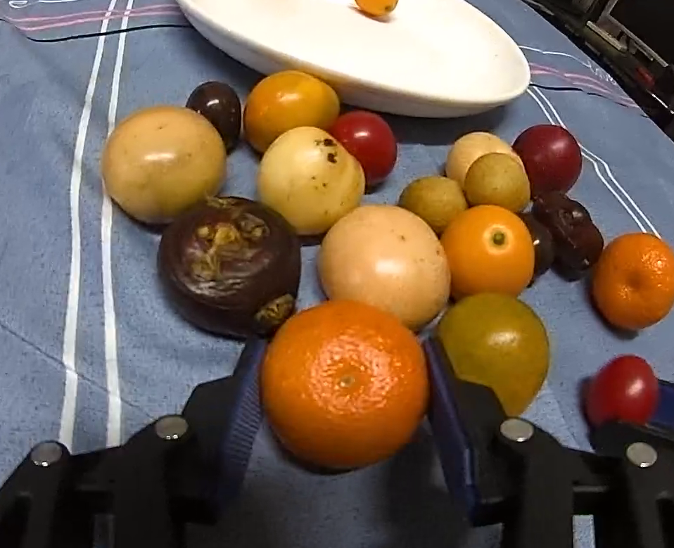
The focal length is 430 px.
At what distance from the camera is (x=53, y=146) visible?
0.14 m

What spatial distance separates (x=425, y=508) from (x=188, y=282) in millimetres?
92

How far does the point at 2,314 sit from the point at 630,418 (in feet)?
0.70

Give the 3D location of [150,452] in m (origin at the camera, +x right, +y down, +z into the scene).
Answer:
(-0.035, 0.034, 0.072)

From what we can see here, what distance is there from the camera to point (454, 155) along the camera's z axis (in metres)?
0.18

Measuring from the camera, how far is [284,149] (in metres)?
0.14

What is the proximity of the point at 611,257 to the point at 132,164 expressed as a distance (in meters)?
0.20

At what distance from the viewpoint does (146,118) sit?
5.17 inches

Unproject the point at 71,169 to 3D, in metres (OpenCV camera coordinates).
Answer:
(-0.101, -0.038, 0.138)

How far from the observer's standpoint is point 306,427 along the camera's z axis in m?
0.10

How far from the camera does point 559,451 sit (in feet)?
0.23

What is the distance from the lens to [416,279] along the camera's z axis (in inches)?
5.04

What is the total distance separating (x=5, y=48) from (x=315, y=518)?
0.847 ft

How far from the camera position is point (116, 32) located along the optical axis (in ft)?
0.68

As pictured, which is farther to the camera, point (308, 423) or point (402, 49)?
point (402, 49)

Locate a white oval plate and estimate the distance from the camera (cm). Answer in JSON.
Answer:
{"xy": [414, 76], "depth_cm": 25.0}

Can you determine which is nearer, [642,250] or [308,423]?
[308,423]

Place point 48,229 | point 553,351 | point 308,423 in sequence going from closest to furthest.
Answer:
point 308,423 < point 48,229 < point 553,351

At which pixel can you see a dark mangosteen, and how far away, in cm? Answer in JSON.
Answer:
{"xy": [231, 266], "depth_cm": 11.7}

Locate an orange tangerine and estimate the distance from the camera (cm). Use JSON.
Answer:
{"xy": [345, 385], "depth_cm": 9.8}
